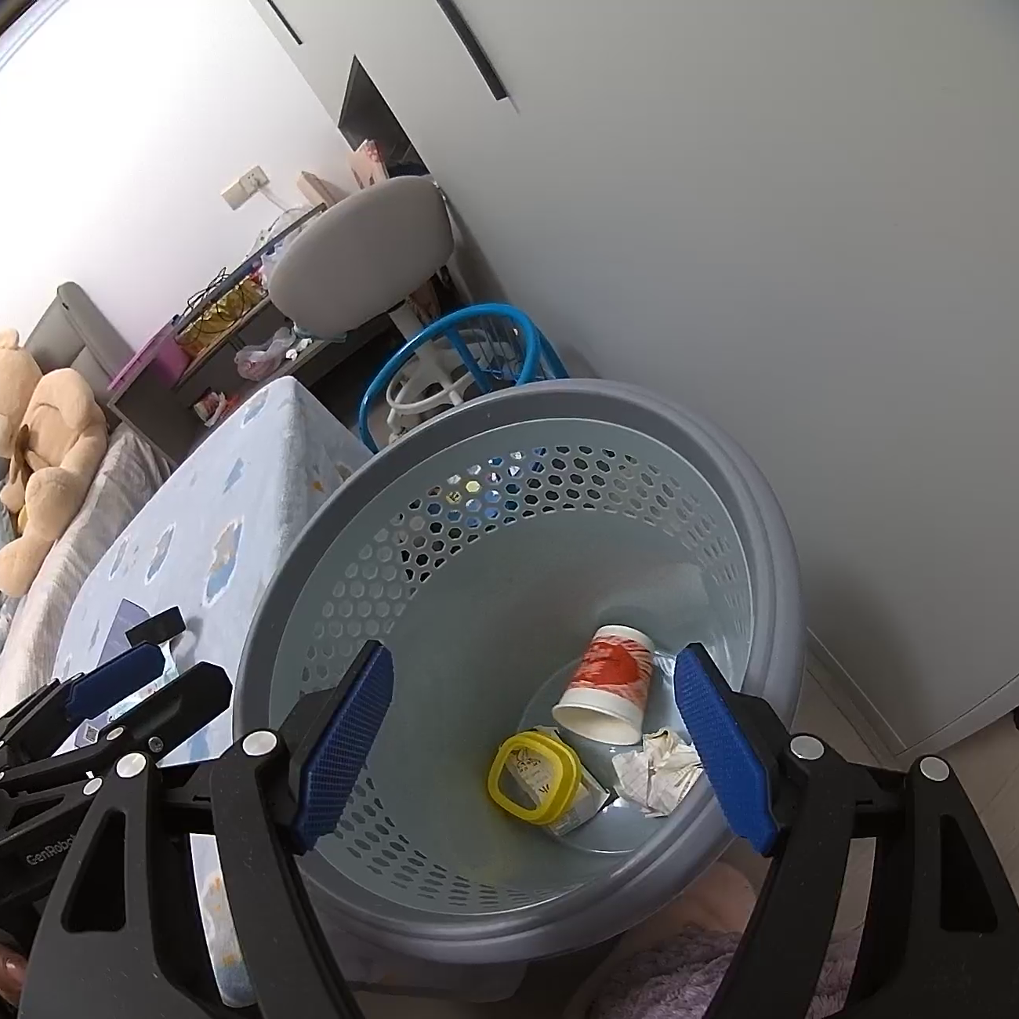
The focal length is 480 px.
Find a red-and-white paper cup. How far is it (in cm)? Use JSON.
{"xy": [601, 705], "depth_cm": 33.1}
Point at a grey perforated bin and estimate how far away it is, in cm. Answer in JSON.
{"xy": [540, 514], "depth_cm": 30.7}
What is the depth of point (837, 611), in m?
0.391
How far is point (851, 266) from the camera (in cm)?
16.6
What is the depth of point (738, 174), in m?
0.187
